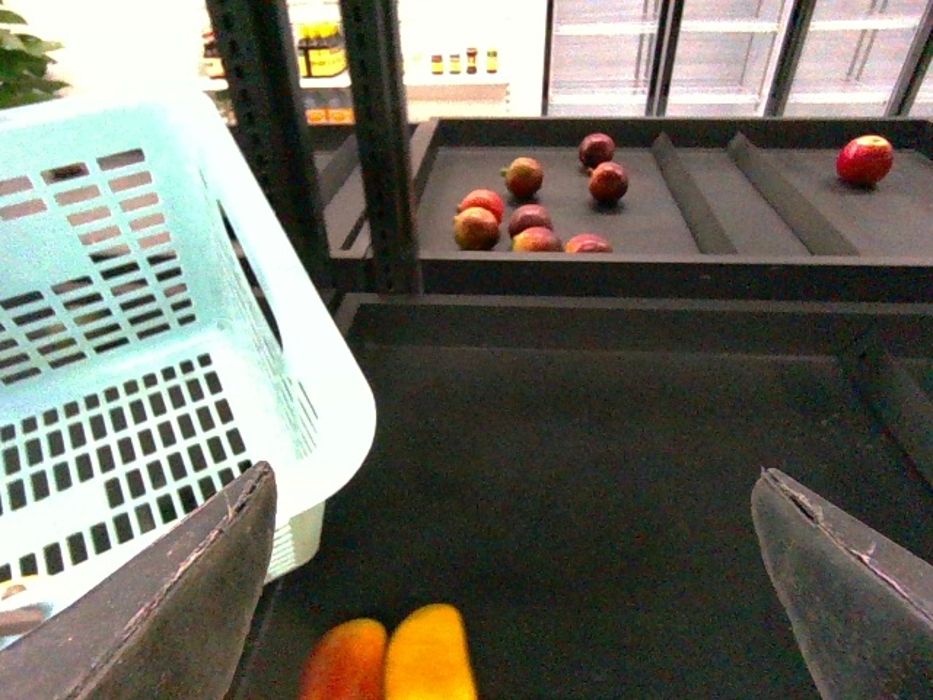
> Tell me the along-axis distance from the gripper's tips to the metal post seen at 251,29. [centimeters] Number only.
39.0
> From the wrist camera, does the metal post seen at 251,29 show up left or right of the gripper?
left
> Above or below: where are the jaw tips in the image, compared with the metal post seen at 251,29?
below
